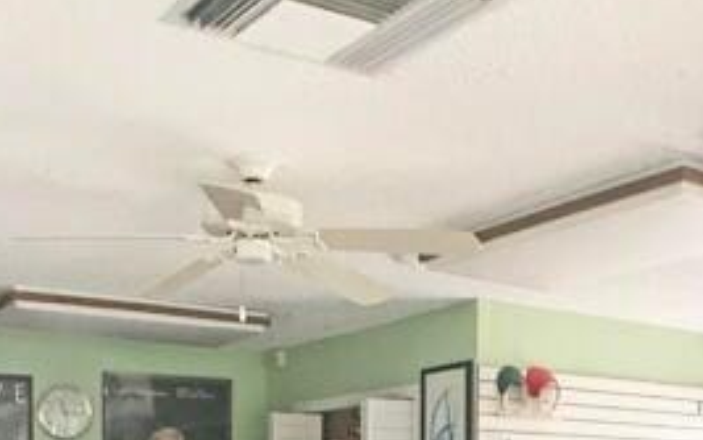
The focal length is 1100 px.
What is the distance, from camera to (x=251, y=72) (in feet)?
8.81

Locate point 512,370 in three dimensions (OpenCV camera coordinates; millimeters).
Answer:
(821, 769, 5545)

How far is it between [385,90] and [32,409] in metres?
4.35

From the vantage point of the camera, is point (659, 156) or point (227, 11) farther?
point (659, 156)

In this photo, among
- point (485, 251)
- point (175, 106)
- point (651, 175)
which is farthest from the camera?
point (485, 251)

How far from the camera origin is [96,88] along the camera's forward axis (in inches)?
110

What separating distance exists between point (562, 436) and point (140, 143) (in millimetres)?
3368

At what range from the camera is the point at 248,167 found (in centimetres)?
339

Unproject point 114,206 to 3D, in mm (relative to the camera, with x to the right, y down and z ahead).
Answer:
(-842, -42, 3933)

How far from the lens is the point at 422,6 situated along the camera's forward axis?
2315 mm

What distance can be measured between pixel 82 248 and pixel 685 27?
2.92 m

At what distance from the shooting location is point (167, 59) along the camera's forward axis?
2.60 metres

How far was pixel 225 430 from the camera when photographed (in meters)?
7.07

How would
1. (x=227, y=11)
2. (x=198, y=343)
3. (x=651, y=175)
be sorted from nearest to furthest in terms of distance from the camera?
1. (x=227, y=11)
2. (x=651, y=175)
3. (x=198, y=343)

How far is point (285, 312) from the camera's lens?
19.9 ft

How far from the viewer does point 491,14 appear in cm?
234

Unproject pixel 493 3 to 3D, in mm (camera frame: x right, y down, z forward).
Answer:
(291, -437, 2294)

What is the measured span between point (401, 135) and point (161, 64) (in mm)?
785

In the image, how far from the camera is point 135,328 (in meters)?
6.17

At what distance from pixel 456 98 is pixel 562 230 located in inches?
44.8

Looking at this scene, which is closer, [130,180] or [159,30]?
[159,30]

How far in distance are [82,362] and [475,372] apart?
2.53 m

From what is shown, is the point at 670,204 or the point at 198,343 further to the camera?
the point at 198,343
